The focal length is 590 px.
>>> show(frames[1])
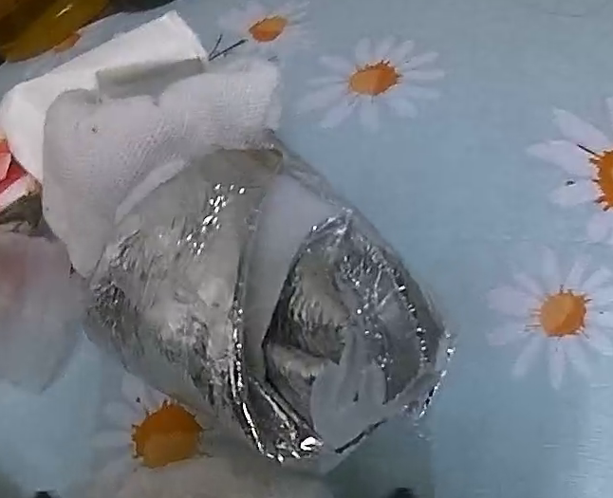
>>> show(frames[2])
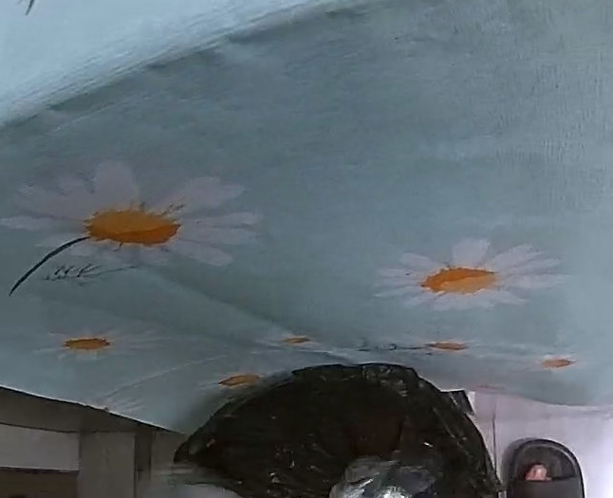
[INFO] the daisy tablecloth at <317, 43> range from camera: 7.9 cm
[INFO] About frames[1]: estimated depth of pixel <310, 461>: 10.8 cm
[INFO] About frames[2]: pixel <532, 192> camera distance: 11.9 cm
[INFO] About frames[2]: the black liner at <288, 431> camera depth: 43.3 cm
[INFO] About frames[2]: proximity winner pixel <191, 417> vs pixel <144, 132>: pixel <144, 132>
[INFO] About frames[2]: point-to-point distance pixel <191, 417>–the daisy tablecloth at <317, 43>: 40.9 cm
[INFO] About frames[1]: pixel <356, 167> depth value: 19.4 cm
